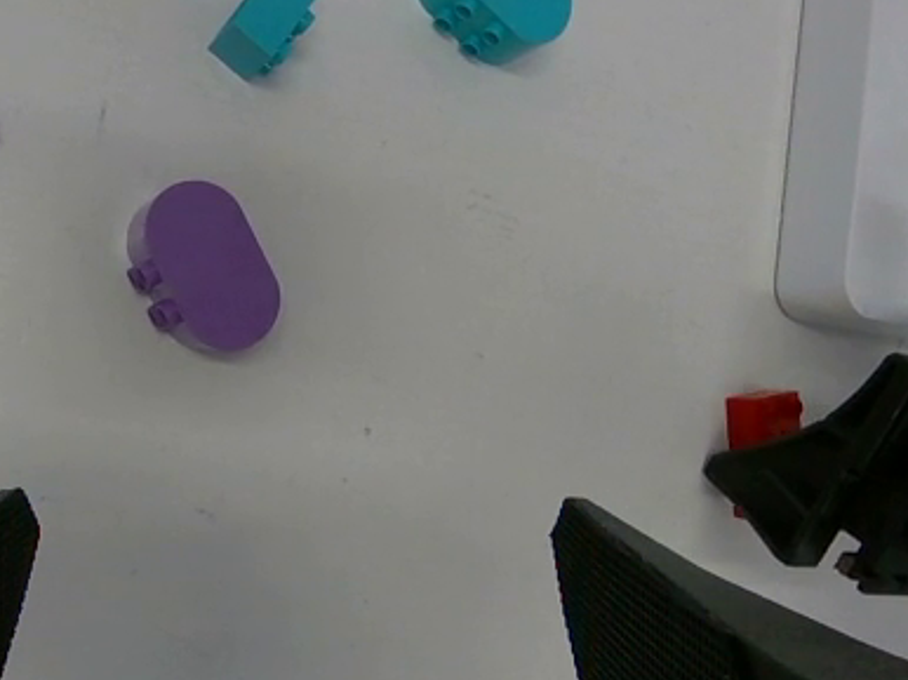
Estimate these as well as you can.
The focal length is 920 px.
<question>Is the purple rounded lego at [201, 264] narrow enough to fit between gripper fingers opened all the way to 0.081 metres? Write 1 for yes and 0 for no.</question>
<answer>1</answer>
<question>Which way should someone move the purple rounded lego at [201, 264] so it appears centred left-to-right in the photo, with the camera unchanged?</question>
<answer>Right</answer>
